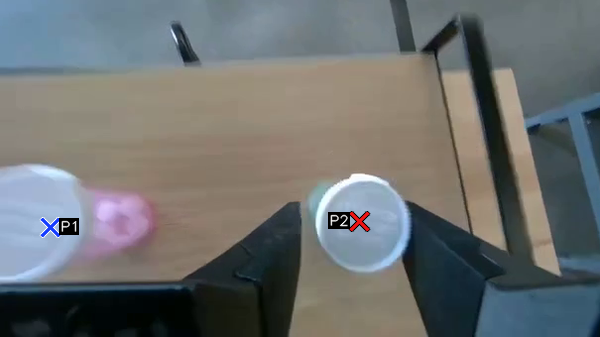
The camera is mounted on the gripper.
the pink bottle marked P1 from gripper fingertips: 83 mm.
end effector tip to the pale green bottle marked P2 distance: 21 mm.
